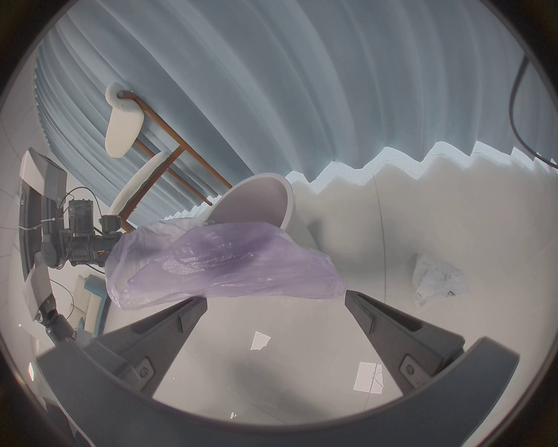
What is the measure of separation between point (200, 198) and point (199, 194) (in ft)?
0.09

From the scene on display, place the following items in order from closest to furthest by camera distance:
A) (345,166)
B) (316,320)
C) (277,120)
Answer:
(316,320) < (277,120) < (345,166)

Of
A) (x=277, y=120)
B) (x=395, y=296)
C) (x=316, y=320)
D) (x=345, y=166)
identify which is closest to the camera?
(x=395, y=296)

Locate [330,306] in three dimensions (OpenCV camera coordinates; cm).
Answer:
(11.7, 18.6, 30.2)

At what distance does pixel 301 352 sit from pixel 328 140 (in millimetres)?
603

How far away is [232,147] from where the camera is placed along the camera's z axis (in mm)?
495

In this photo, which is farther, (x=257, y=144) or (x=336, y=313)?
(x=257, y=144)

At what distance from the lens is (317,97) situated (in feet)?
1.13

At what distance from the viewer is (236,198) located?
337 mm

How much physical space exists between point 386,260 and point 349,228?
0.13 metres

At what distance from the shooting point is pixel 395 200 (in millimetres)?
348

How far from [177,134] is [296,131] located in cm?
45.4

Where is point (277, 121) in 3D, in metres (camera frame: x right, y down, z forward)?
(-0.002, -0.281, 0.367)

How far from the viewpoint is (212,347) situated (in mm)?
370

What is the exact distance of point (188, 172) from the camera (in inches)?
29.12

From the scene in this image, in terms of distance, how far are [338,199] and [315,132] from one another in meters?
0.22

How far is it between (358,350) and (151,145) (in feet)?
3.63

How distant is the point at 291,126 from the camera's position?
1.260 ft

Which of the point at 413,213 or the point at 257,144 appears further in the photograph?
the point at 257,144

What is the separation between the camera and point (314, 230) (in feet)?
1.47

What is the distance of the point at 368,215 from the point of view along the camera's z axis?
0.37m

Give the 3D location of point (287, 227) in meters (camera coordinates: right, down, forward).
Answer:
(0.012, 0.004, 0.190)

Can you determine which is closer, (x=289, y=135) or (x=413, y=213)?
(x=413, y=213)
